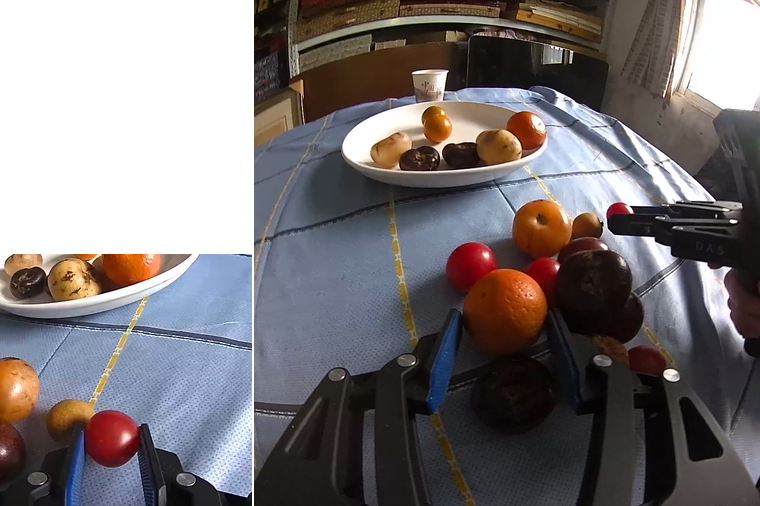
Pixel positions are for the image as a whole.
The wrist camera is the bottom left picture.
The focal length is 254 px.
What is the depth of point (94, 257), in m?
0.284
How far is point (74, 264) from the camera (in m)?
0.182
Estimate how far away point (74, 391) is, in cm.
17.3
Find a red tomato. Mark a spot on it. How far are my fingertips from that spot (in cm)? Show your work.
Where the fingertips would meet: at (114, 437), depth ≈ 12.9 cm
Red tomato: at (113, 437), depth ≈ 11.0 cm
Ahead = object depth − fingertip depth = 11.0 − 12.9 = -1.9 cm
Right of the fingertips ≈ -0.1 cm
Down from the fingertips ≈ -0.5 cm
Straight-line distance = √(ahead² + right² + down²) = √((-1.9)² + (-0.1)² + (-0.5)²) = 2.0 cm
